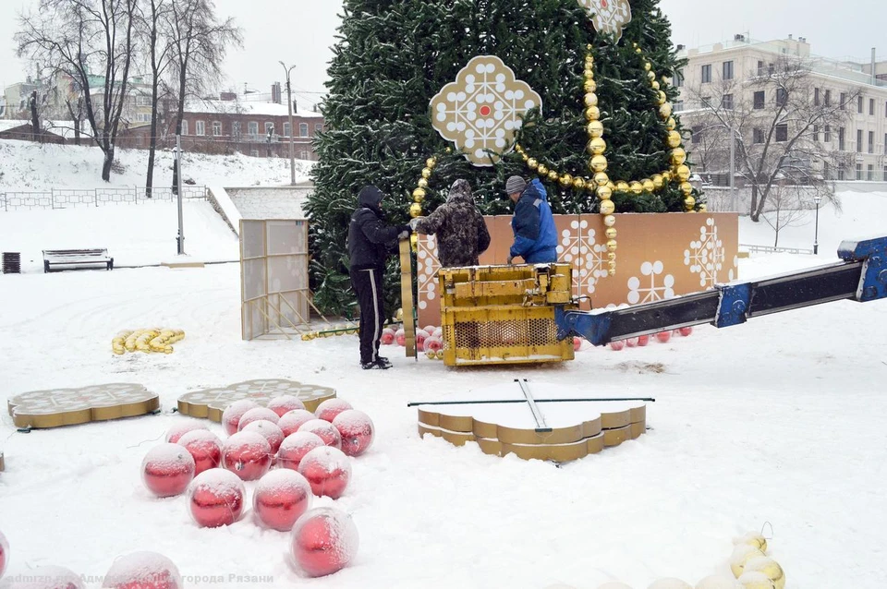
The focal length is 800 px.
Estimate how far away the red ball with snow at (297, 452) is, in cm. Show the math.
Edge pixels: (277, 465), (314, 433)
Actual size ≈ 29.5 cm
Size in the image = √((314 − 277)² + (465 − 433)²) = 49 px
Distance = focal length × actual size ÷ size in the image = 800 × 29.5 ÷ 49 = 481.6 cm
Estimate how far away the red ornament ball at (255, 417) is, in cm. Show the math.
Edge pixels: (238, 425), (279, 417)
Actual size ≈ 28.9 cm
Size in the image = √((279 − 238)² + (425 − 417)²) = 42 px
Distance = focal length × actual size ÷ size in the image = 800 × 28.9 ÷ 42 = 550.5 cm
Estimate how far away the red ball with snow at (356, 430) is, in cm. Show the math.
Edge pixels: (347, 409), (362, 454)
Actual size ≈ 31.5 cm
Size in the image = √((362 − 347)² + (454 − 409)²) = 47 px
Distance = focal length × actual size ÷ size in the image = 800 × 31.5 ÷ 47 = 536.2 cm
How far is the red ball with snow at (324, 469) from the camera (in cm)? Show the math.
Edge pixels: (297, 470), (351, 470)
Actual size ≈ 30.4 cm
Size in the image = 351 − 297 = 54 px
Distance = focal length × actual size ÷ size in the image = 800 × 30.4 ÷ 54 = 450.4 cm
